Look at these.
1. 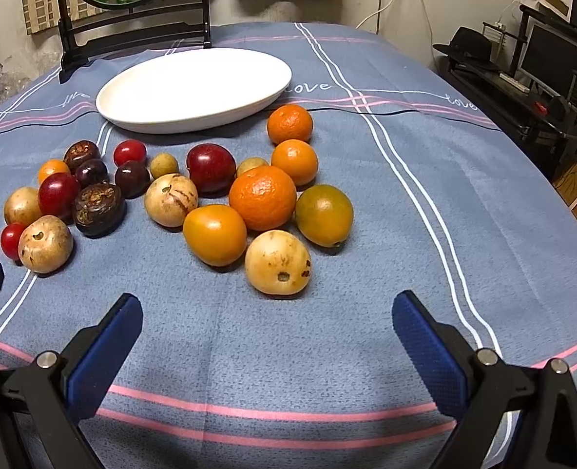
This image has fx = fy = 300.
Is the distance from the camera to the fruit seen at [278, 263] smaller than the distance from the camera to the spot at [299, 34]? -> Yes
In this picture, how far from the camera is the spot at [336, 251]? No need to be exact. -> 0.20 m
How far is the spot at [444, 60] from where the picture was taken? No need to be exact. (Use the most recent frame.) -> 1.13 m
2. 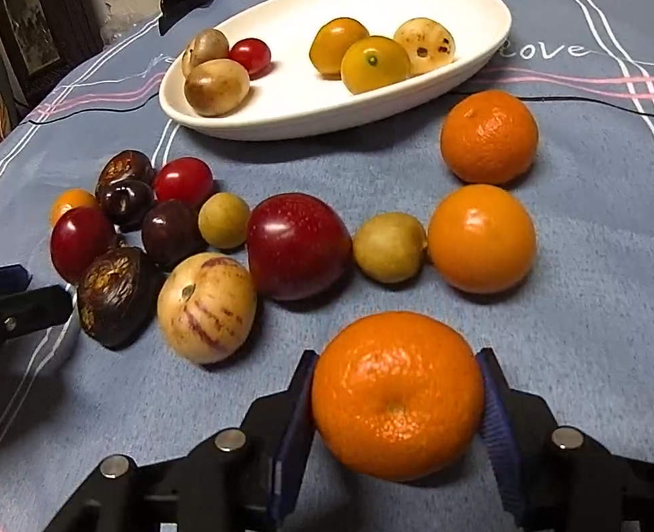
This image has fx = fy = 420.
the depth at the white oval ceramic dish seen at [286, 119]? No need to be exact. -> 0.19 m
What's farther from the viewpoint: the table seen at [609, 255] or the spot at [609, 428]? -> The table seen at [609, 255]
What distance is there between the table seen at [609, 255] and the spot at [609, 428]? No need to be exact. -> 0.07 m
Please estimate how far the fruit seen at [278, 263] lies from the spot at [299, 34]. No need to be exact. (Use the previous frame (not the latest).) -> 0.62 m
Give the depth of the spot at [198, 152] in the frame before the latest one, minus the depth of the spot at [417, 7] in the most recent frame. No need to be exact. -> -0.08 m
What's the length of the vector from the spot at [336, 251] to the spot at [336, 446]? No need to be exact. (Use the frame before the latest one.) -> 0.12 m
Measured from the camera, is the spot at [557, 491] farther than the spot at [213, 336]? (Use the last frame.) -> No
